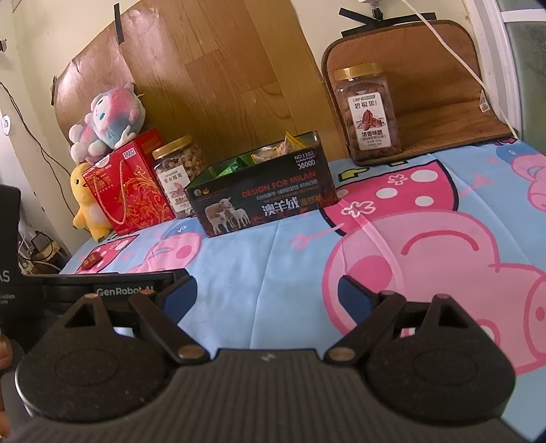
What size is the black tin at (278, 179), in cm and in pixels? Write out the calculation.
Real size ~ 19.8 cm
Edge pixels: (191, 206), (328, 164)
Size in pixels = sqrt((328 - 191)**2 + (206 - 164)**2) = 143 px
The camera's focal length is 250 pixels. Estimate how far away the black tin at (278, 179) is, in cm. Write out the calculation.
Depth = focal length * real size / size in pixels = 250 * 19.8 / 143 = 34.6 cm
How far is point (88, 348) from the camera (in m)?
0.05
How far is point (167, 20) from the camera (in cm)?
41.4
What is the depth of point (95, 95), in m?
0.53
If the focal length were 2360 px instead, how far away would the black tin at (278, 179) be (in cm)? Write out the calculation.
Depth = focal length * real size / size in pixels = 2360 * 19.8 / 143 = 326.8 cm
